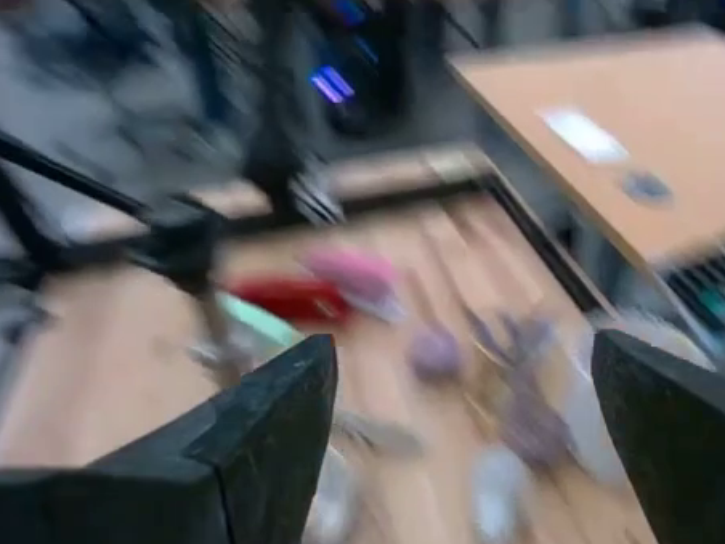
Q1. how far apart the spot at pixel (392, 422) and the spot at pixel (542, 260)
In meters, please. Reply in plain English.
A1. They're about 0.345 m apart.

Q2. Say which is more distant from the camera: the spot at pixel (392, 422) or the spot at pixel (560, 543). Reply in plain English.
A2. Probably the spot at pixel (392, 422).

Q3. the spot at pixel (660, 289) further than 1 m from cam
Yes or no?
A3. no

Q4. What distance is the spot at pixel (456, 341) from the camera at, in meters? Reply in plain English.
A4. That's 0.581 m.

